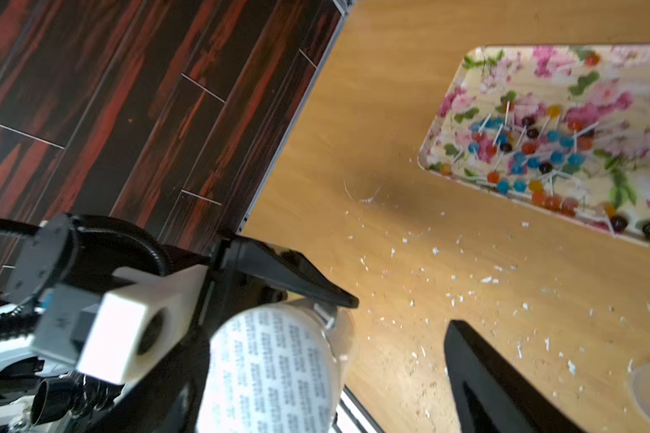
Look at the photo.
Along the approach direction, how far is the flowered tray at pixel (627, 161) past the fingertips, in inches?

Around 9.0 in forward.

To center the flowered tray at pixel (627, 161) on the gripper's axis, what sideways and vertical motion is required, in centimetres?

Move the gripper 33.7 cm right and 3.7 cm down.

